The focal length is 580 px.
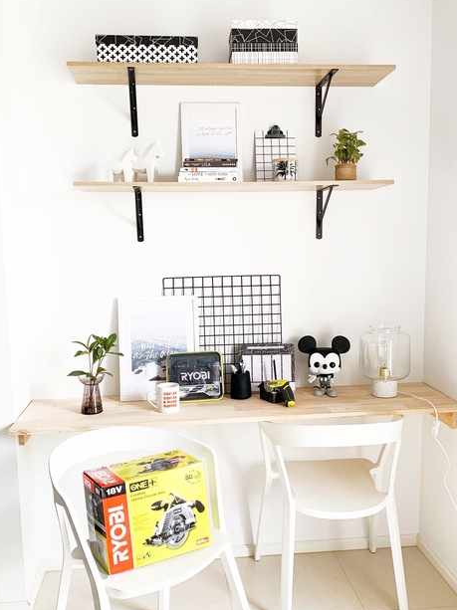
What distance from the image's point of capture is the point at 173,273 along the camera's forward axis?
2.45 metres

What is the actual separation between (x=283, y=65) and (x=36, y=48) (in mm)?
969

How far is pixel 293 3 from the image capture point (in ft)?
7.89

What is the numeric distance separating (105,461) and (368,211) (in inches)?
61.3

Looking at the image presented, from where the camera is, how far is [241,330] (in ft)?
8.20

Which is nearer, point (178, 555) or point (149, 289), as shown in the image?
point (178, 555)

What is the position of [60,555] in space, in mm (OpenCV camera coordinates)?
(-723, 1079, 2466)

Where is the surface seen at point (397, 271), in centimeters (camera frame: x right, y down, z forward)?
(74, -15, 255)

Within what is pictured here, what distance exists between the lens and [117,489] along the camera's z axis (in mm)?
1599

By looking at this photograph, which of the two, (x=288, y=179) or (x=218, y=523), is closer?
(x=218, y=523)

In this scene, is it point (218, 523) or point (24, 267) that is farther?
point (24, 267)

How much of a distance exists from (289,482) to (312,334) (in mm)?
662

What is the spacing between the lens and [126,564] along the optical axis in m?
1.63

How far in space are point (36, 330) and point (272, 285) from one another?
1003 millimetres

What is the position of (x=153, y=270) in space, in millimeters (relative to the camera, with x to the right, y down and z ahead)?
(-312, -144, 2444)

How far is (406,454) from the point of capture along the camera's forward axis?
262 centimetres

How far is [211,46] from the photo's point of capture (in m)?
2.38

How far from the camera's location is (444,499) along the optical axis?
2.39 meters

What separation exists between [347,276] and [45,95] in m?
1.44

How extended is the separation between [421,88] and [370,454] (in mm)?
1595

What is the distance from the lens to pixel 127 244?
2.42 m
